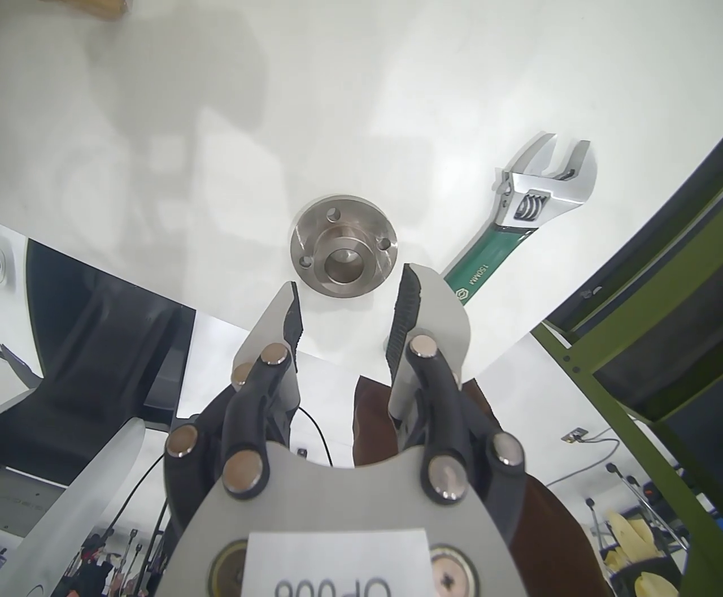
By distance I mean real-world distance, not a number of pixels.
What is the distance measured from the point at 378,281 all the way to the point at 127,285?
63.2cm

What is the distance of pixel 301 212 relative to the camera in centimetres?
13.8

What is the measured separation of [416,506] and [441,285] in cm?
7.4

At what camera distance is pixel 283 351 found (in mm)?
88

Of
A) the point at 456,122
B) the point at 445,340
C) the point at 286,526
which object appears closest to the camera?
the point at 286,526

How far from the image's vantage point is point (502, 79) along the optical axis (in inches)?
4.26

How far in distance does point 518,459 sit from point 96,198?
203 mm

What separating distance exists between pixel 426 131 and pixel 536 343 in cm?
125.6

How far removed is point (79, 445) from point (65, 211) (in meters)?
0.54

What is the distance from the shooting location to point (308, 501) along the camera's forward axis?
54 mm

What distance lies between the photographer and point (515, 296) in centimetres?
16.7

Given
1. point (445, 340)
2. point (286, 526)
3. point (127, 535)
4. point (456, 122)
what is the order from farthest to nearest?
point (127, 535)
point (456, 122)
point (445, 340)
point (286, 526)

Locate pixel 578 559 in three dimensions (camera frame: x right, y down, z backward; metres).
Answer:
(0.316, 0.374, -0.320)

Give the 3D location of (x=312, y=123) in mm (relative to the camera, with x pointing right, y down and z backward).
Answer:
(-17, -73, -117)

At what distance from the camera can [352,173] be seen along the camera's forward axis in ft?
0.42

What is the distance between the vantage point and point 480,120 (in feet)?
0.38

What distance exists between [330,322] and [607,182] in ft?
0.57

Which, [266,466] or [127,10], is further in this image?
[127,10]

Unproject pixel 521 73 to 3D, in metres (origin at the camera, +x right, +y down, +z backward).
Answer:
(0.073, -0.092, -0.107)

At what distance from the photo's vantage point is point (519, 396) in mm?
1253

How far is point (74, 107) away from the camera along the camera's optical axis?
0.360ft

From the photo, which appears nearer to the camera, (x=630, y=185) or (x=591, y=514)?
(x=630, y=185)

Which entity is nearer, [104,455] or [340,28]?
[340,28]
